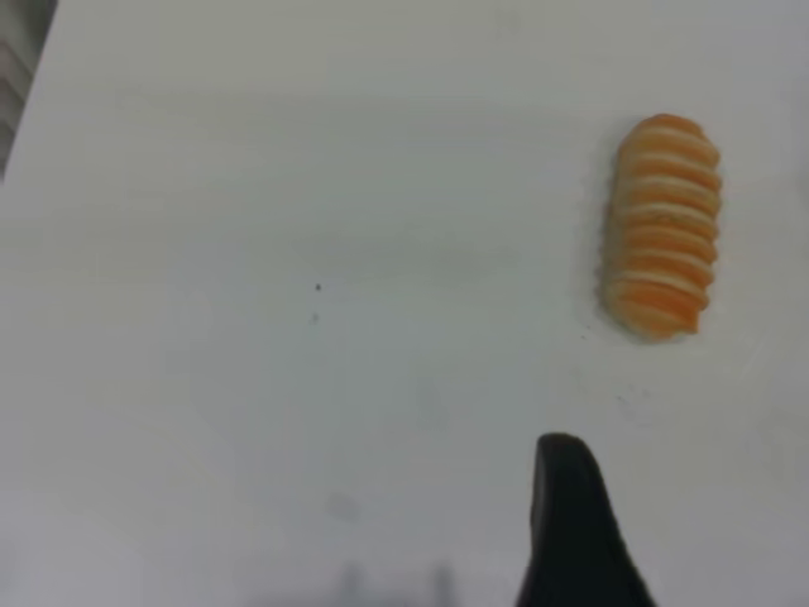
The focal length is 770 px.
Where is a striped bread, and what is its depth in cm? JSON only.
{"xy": [661, 230], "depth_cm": 45.7}
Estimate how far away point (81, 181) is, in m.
0.505
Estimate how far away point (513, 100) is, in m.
0.535
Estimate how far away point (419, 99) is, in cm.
53.4
